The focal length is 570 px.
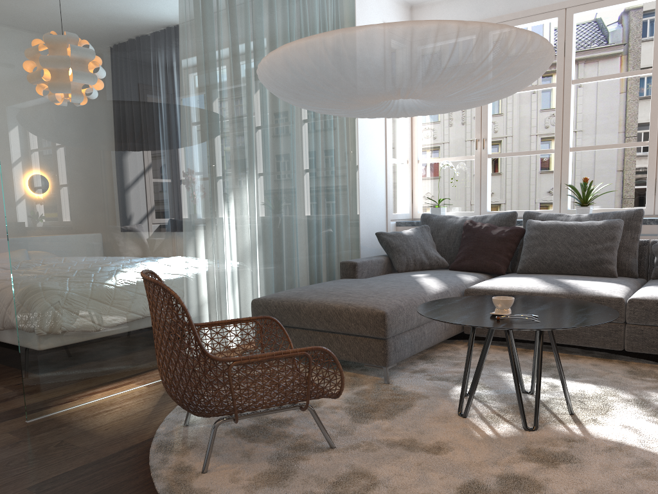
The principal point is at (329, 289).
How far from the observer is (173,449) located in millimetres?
2245

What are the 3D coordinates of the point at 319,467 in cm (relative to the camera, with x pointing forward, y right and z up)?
(206, -3, -64)

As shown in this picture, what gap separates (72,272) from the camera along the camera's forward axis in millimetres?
2756

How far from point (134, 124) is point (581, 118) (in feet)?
197

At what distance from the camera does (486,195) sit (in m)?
5.10

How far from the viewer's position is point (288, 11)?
12.9 ft

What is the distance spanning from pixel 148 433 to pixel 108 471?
358 mm

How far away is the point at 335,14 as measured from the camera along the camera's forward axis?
14.3ft

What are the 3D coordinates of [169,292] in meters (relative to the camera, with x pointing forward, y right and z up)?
(1.87, -0.52, -0.01)

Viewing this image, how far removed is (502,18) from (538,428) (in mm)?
3834

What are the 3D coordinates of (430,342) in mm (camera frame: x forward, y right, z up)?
(3404, 610, -316)

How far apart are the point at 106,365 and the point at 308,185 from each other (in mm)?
1988

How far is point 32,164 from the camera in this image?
2.57m

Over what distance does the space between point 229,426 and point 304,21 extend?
2990 mm

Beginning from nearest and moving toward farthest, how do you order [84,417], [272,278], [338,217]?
[84,417] → [272,278] → [338,217]

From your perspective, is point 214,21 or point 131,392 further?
point 214,21

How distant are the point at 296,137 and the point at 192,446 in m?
2.50

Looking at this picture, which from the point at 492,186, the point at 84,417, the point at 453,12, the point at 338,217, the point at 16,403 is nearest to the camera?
the point at 84,417

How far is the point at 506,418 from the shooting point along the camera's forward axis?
2480mm

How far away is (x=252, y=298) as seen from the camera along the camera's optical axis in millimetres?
3793

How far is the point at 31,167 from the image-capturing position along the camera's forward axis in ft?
8.43

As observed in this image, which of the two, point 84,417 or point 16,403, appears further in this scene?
point 16,403

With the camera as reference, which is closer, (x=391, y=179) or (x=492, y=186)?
(x=391, y=179)
